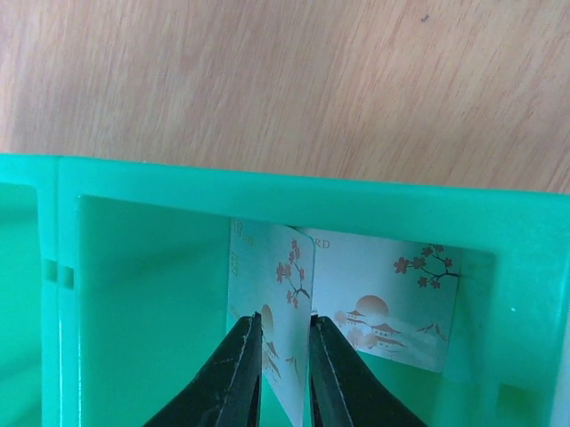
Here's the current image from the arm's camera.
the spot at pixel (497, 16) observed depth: 118 mm
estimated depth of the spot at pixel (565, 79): 112 mm
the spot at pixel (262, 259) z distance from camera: 137 mm
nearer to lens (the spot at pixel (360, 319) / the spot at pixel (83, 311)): The spot at pixel (83, 311)
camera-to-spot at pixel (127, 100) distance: 192 mm
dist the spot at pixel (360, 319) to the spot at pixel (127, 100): 164 mm
